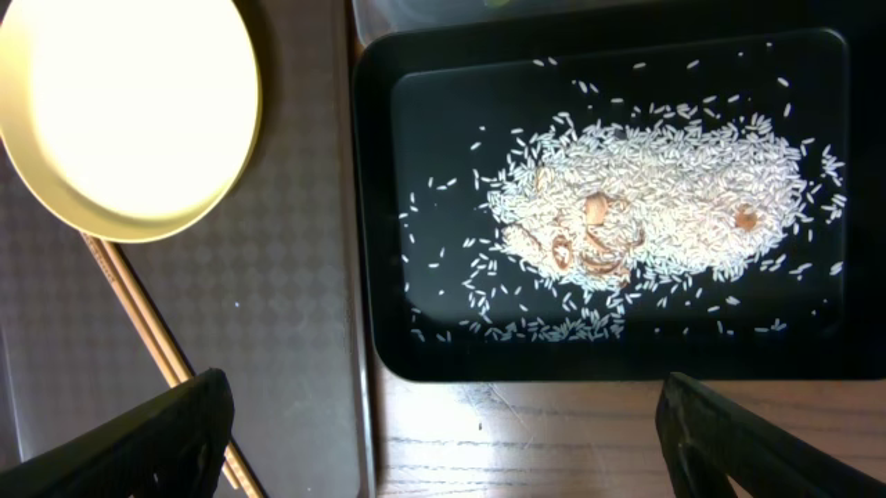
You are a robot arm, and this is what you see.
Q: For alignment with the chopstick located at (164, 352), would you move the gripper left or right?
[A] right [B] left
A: [B] left
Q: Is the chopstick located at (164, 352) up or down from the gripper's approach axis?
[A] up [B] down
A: [B] down
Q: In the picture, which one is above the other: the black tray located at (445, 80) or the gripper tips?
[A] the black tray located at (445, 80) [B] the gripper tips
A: [A] the black tray located at (445, 80)
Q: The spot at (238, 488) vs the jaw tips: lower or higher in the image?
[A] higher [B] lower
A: [B] lower
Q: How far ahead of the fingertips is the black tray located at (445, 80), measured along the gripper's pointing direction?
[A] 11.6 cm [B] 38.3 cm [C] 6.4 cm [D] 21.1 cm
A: [D] 21.1 cm
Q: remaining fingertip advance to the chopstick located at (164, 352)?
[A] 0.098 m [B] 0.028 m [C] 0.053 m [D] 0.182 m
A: [D] 0.182 m
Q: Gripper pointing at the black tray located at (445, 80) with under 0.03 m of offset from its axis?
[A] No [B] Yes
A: [A] No
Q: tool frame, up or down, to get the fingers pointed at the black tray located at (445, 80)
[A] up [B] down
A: [A] up
